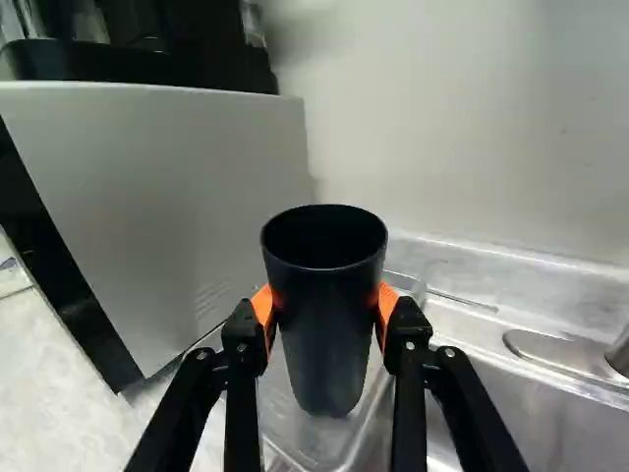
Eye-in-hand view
Q: In this image, which is closer: point column 582, row 97 or point column 151, row 177? Reply in plain English.
A: Looking at point column 582, row 97 and point column 151, row 177, the camera sits closer to point column 151, row 177.
Q: depth of point column 177, row 235
Report lengths in cm. Reply in plain English.
A: From where the picture was taken, point column 177, row 235 is about 26.2 cm away.
Q: How far is point column 576, row 89 from me, looking through this camera (cm)? Reply in plain English.
A: Looking through the camera, point column 576, row 89 is about 27.0 cm away.
Q: depth of point column 519, row 91
Report lengths in cm. Reply in plain English.
A: From where the picture was taken, point column 519, row 91 is about 29.9 cm away.
Q: depth from camera for point column 188, row 331
Report lengths in cm. Reply in plain English.
A: Relative to the camera, point column 188, row 331 sits at a depth of 30.1 cm.
Q: How much distance separates the camera from point column 64, row 386 (cm)? Reply in plain English.
A: From where the picture was taken, point column 64, row 386 is about 29.4 cm away.
